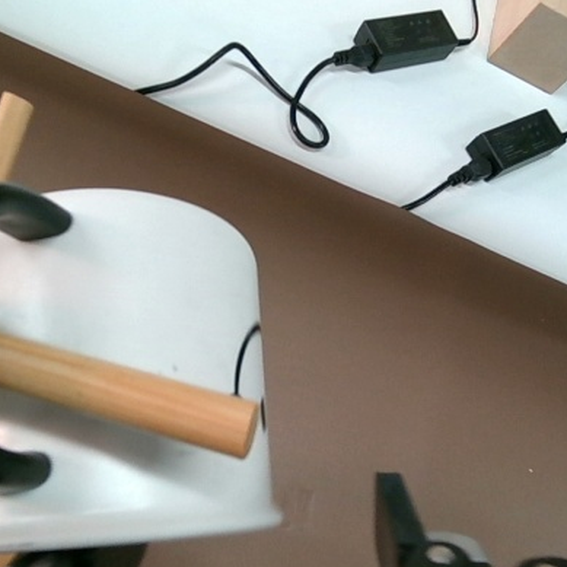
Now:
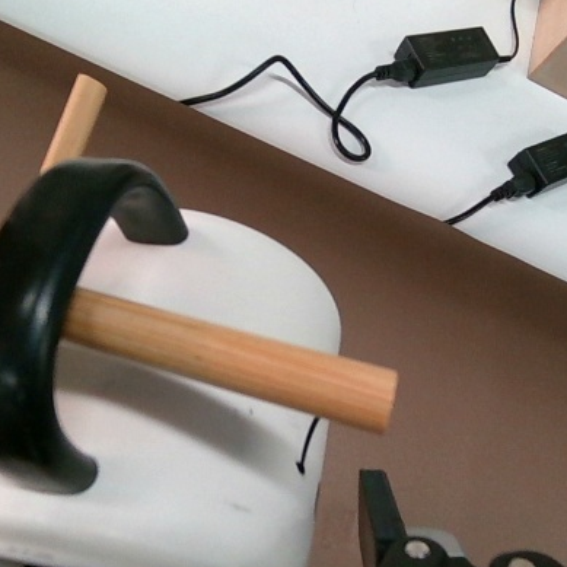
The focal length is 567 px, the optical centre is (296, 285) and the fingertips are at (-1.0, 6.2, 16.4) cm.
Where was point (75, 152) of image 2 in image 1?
[2, 169]
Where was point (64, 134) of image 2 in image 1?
out of view
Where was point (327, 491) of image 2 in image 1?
[282, 472]
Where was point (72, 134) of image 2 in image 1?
out of view
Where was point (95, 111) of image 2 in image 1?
[23, 126]
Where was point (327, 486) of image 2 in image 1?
[281, 466]
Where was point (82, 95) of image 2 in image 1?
[7, 113]
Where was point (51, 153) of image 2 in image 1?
out of view
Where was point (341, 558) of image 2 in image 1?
[300, 537]
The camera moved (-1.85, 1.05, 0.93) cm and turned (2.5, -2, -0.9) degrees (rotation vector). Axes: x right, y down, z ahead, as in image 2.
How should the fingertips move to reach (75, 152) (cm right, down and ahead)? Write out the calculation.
Same point in image 1: (2, 169)
Lens distortion: small
With the camera's turn undone = (2, 169) rotated by (-2.5, 2, 0.9) degrees = (31, 192)
Disparity in x = 31 - 75 = -44 px
Pixels from centre = 31 - 296 = -265 px
Depth = (focal length × move right - pixels from centre × move ahead) / disparity = (567 × (-1.85) - (-265) × 0.93) / (-44) = (-1048.95 - (-246.45)) / (-44) = -802.5 / (-44) = 18.2 cm
Right of the camera = (x - centre x) × depth / focal length = (75 - 296) × 18.2 / 567 = -7.1 cm
Down from the camera = (y - centre y) × depth / focal length = (152 - 285) × 18.2 / 567 = -4.3 cm
Offset = (right, down, depth) - fingertips = (-7.1, -4.3, 18.2) - (-1.0, 6.2, 16.4) = (-6.1, -10.5, 1.8) cm
Between the fingers? no
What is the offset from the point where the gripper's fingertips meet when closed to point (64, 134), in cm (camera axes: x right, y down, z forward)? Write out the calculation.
Same point in image 1: out of view, so can't triangulate
Depth by eye ≈ 17.4 cm
Right of the camera = (x - centre x) × depth / focal length = (64 - 296) × 17.4 / 567 = -7.1 cm
Down from the camera = (y - centre y) × depth / focal length = (134 - 285) × 17.4 / 567 = -4.6 cm
Offset = (right, down, depth) - fingertips = (-7.1, -4.6, 17.4) - (-1.0, 6.2, 16.4) = (-6.1, -10.8, 1.0) cm
Between the fingers? no
